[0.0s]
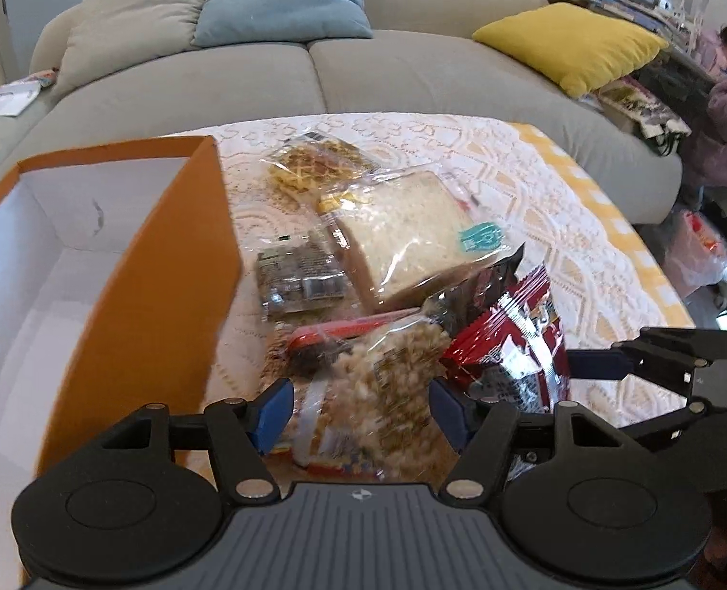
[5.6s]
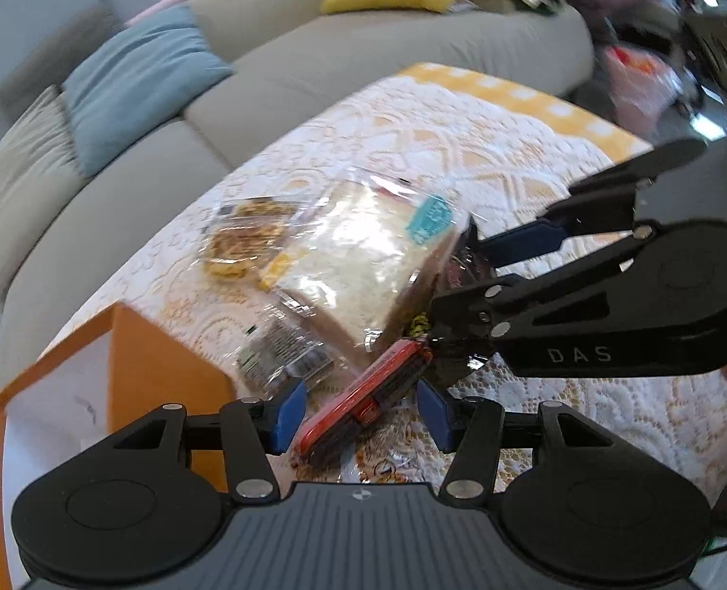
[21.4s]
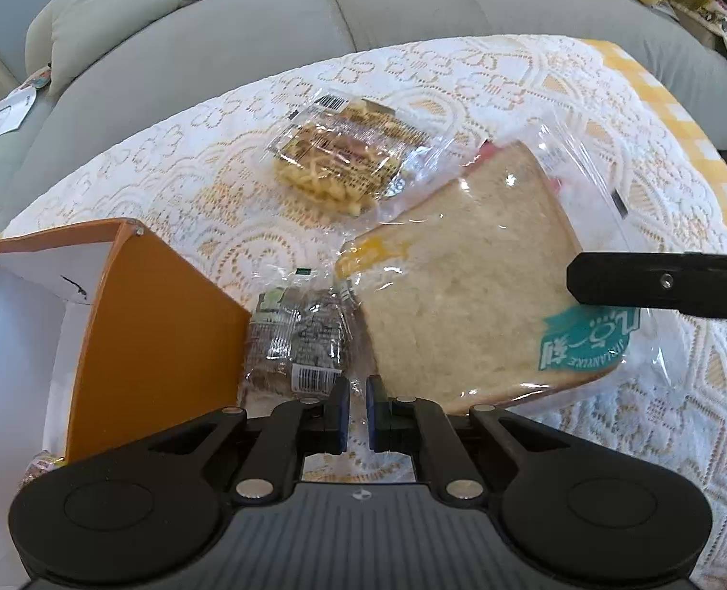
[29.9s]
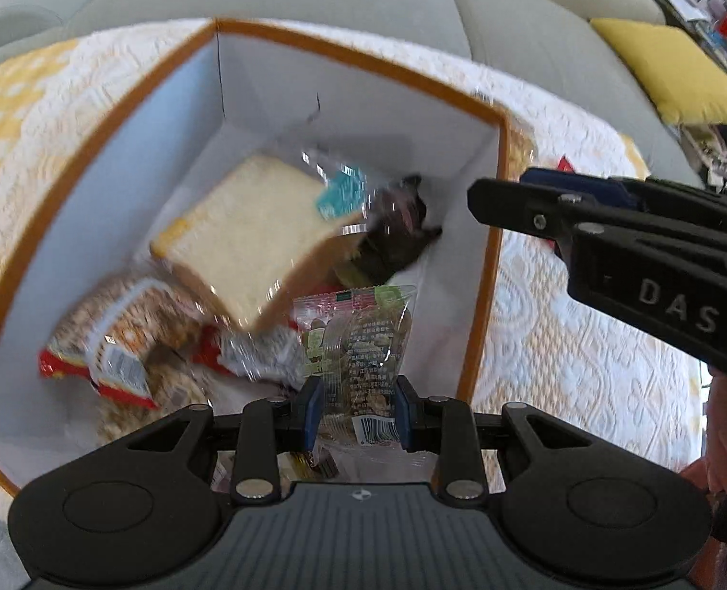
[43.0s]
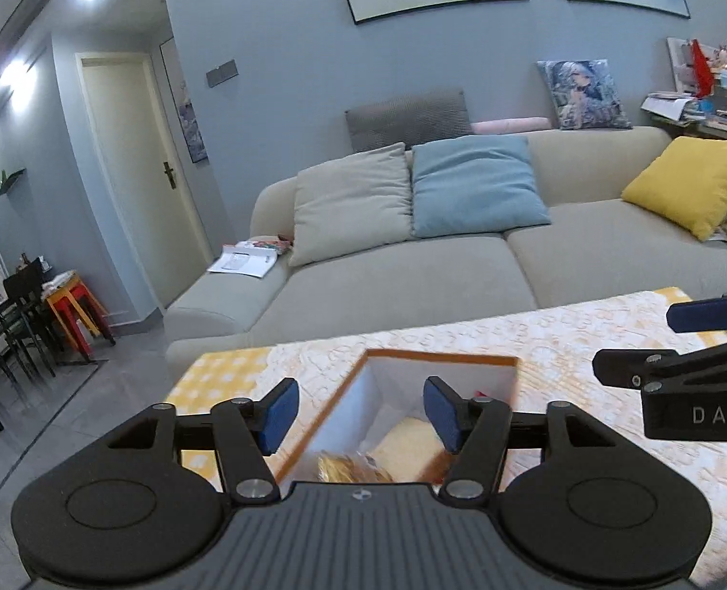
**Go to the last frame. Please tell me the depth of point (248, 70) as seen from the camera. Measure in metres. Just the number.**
1.341

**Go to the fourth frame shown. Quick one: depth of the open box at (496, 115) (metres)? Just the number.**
0.195

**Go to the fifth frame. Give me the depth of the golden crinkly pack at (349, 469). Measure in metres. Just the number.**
0.325

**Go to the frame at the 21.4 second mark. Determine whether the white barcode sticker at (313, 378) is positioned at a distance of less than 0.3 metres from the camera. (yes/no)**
yes

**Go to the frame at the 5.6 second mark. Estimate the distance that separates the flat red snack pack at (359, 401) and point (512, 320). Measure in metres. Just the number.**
0.092

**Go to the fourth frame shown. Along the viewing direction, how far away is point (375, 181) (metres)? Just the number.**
0.284

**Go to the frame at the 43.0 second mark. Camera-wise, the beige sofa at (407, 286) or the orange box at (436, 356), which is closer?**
orange box

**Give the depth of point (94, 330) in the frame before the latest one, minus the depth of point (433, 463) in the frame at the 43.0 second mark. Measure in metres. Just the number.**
-0.218

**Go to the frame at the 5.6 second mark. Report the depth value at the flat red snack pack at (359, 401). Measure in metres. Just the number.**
0.167

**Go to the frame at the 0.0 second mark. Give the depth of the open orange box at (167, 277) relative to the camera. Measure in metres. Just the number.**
0.150

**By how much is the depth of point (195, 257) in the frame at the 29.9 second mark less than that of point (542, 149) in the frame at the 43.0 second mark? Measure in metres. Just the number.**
0.945

